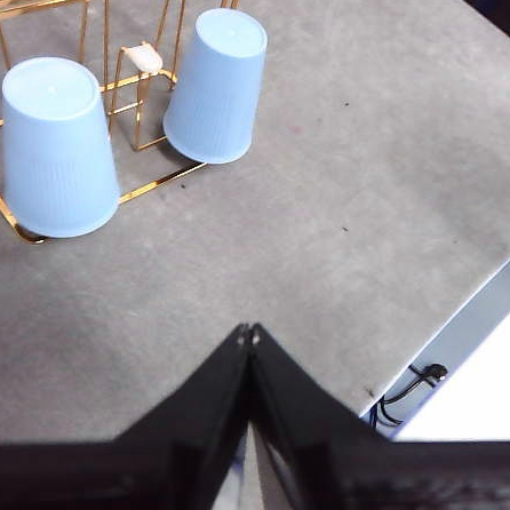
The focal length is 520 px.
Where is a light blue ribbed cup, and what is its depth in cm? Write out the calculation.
Position in the image: (61, 181)
Edge pixels: (58, 58), (62, 236)
Apparent size = √((62 - 58)² + (236 - 58)²) = 178 px
Real size ≈ 12.7 cm
Distance = focal length × real size / apparent size = 520 × 12.7 / 178 = 37.1 cm
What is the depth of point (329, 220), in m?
0.520
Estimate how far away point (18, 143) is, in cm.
32.7
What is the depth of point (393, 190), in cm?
56.5
